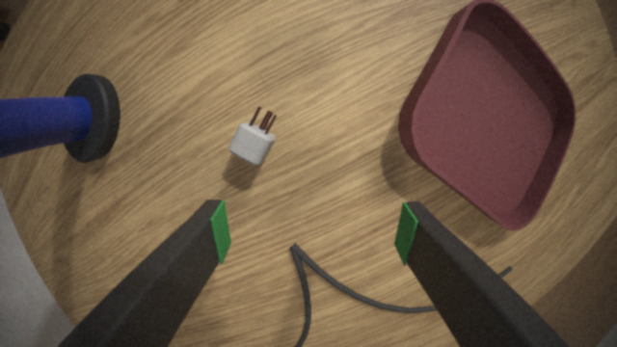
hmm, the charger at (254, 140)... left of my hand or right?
left
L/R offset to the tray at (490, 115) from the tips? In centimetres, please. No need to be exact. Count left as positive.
-16
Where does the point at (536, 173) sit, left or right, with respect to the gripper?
right
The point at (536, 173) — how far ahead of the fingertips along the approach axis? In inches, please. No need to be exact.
3
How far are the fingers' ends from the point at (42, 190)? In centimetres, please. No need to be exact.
38
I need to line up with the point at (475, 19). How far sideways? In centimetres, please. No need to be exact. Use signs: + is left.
-15
